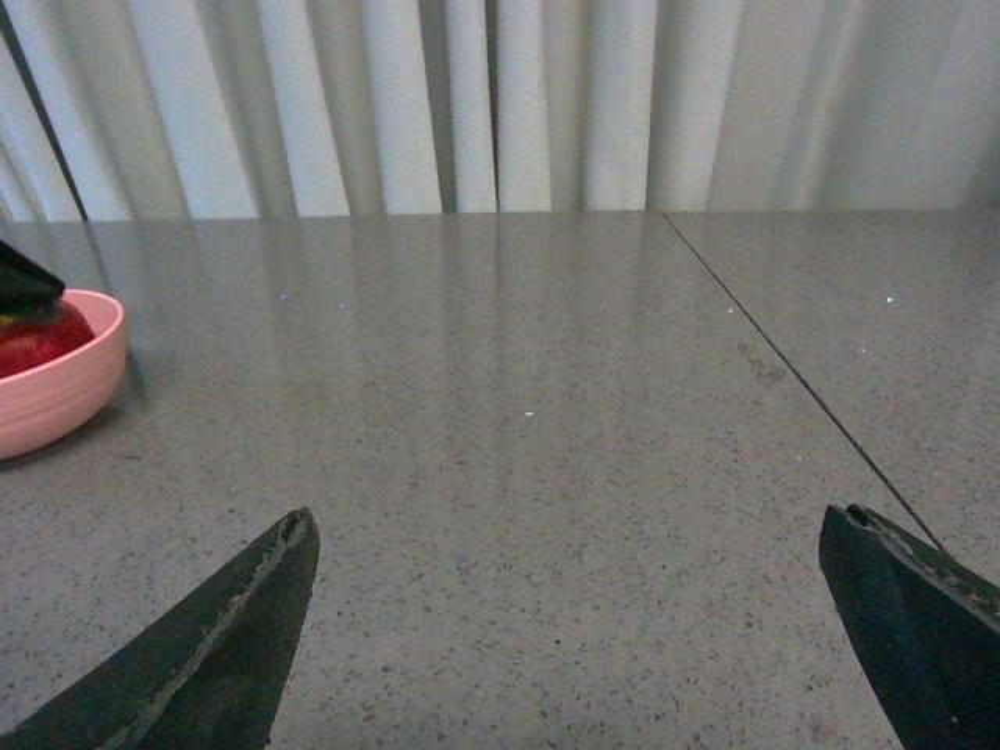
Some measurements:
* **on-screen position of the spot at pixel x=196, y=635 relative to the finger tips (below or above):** below
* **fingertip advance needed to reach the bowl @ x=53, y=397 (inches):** 7.0
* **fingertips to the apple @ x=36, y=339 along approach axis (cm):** 20.6
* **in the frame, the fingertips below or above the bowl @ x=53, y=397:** below
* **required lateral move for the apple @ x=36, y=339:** left
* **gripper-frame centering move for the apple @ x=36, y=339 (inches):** 9.7 left, then 2.7 down
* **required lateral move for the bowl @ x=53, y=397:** left
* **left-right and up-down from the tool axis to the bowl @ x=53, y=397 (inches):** 8.8 left, then 3.4 down
